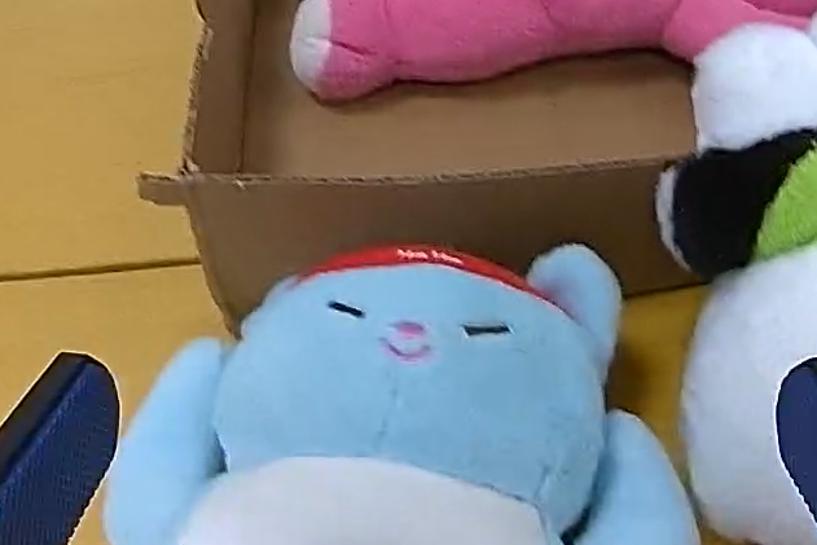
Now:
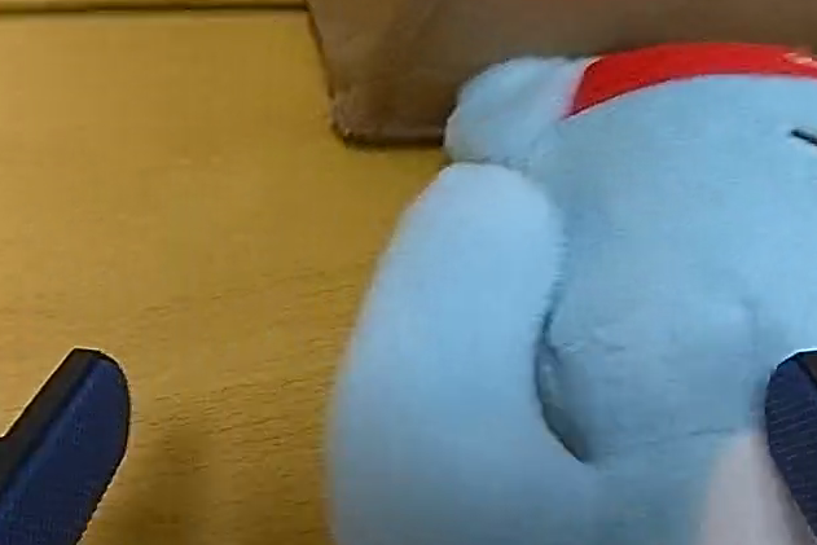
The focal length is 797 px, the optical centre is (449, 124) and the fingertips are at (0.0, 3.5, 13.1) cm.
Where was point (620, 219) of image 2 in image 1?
[228, 366]
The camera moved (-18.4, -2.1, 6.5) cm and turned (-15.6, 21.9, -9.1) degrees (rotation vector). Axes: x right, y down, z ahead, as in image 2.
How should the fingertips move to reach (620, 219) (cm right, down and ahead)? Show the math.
Same point in image 1: (228, 366)
Lens distortion: large, but it mostly cancels out here
With the camera's turn undone = (228, 366) rotated by (15.6, -21.9, 9.1) degrees = (-168, 96)
Shift in x = -168 - 620 = -788 px
Pixels from centre = -168 - 449 = -617 px
Depth = (focal length * move right - pixels from centre * move ahead) / shift = (797 * (-18.4) - (-617) * 6.5) / (-788) = (-14664.8 - (-4010.5)) / (-788) = -10654.3 / (-788) = 13.5 cm
Right of the camera = (x - centre x) * depth / focal length = (620 - 449) * 13.5 / 797 = 2.9 cm
Down from the camera = (y - centre y) * depth / focal length = (219 - 124) * 13.5 / 797 = 1.6 cm
Offset = (right, down, depth) - fingertips = (2.9, 1.6, 13.5) - (0.0, 3.5, 13.1) = (2.9, -1.9, 0.4) cm
Between the fingers? maybe
